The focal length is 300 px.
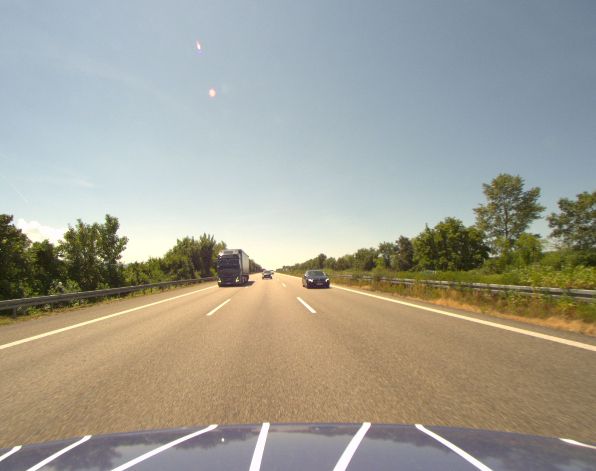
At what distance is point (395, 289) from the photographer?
17377 mm

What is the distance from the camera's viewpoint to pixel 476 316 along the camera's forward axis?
9911 millimetres

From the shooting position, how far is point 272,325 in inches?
337

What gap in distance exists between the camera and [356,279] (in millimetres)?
27278

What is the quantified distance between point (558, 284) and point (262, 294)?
1446 cm

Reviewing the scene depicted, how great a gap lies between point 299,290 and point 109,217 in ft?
55.4

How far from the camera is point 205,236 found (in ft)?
189

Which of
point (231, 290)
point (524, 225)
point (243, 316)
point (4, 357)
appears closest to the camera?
point (4, 357)

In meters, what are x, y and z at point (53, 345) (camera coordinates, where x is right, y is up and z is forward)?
(-6.04, -2.68, 6.40)

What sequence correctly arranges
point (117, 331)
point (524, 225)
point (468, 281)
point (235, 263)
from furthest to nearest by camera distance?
point (524, 225), point (235, 263), point (468, 281), point (117, 331)

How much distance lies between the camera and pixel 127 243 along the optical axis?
24.5m

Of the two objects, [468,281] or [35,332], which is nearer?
[35,332]

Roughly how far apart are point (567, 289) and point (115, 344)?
11.8 meters

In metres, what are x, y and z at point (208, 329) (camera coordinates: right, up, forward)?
(-2.62, -2.73, 8.07)

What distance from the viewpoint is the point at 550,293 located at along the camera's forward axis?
915cm

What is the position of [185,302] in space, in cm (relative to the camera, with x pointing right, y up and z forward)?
(-628, -371, 1543)

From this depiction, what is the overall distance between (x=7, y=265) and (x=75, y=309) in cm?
386

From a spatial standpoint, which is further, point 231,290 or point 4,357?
point 231,290

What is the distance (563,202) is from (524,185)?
50.4 feet

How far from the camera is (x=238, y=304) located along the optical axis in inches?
555

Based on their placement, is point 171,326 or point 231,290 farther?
point 231,290

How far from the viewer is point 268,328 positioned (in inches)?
323

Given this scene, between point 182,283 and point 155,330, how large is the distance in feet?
82.6
